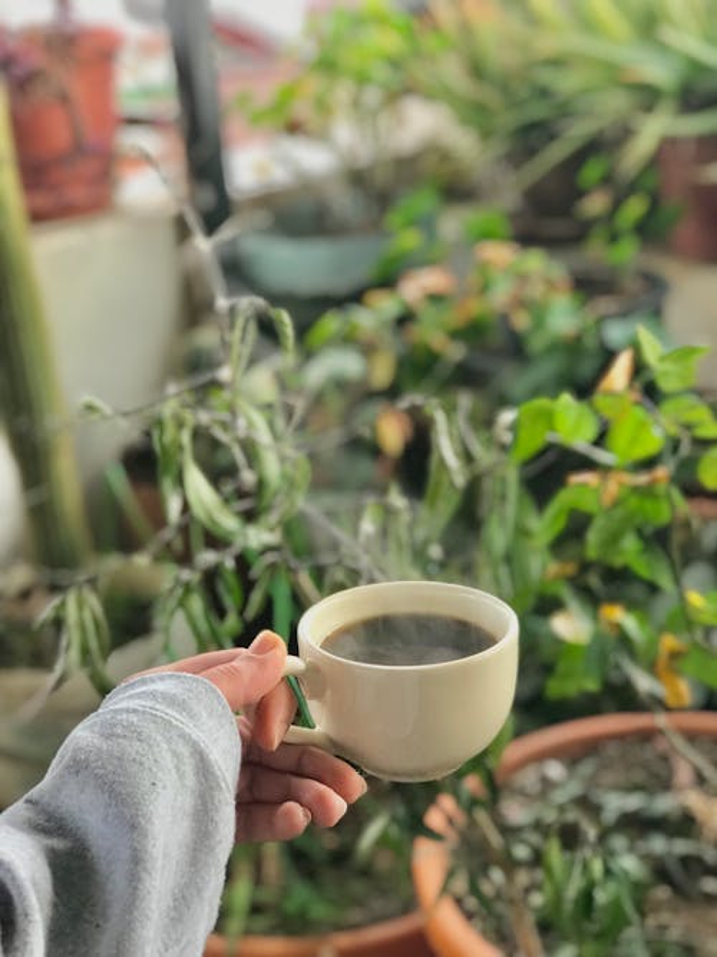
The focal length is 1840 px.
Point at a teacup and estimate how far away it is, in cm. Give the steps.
Position in the image: (403, 693)
Edges: (306, 693), (515, 670)
Apparent size = sqrt((515 - 306)^2 + (693 - 670)^2) = 210 px
Physical size ≈ 9.1 cm
Depth = focal length * physical size / apparent size = 1840 * 9.1 / 210 = 79.7 cm
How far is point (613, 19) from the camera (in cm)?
199.4
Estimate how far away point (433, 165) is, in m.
2.40
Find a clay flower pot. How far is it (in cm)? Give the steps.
Position in the image: (66, 121)
Edges: (59, 217), (72, 26)
Apparent size = sqrt((72 - 59)^2 + (217 - 26)^2) = 191 px
Physical size ≈ 20.2 cm
Depth = focal length * physical size / apparent size = 1840 * 20.2 / 191 = 194.6 cm
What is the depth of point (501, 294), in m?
1.80
